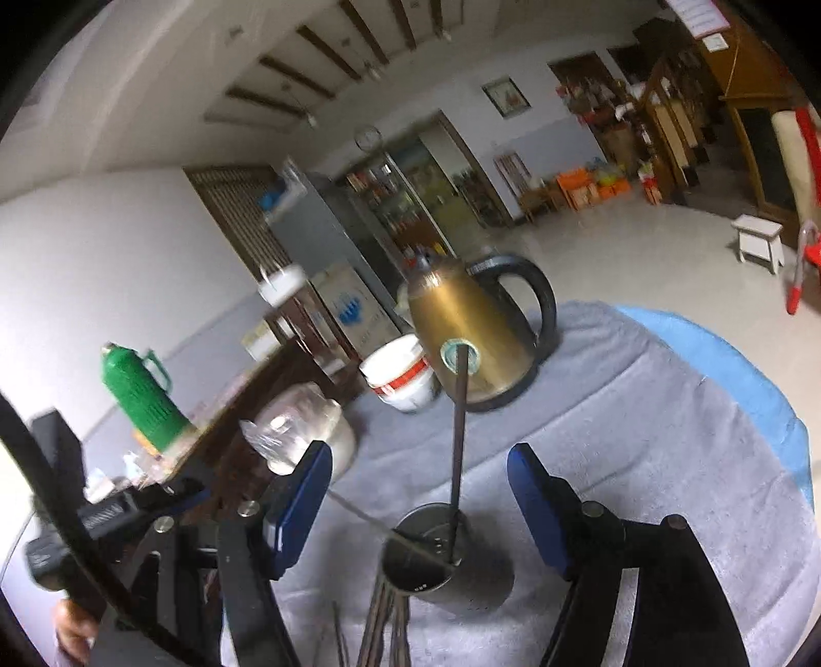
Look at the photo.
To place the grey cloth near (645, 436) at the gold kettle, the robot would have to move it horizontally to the left in the image.
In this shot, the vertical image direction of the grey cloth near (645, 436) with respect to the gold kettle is down.
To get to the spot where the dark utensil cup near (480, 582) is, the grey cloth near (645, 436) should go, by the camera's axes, 19.1 centimeters to the left, 8.7 centimeters down and 6.8 centimeters back.
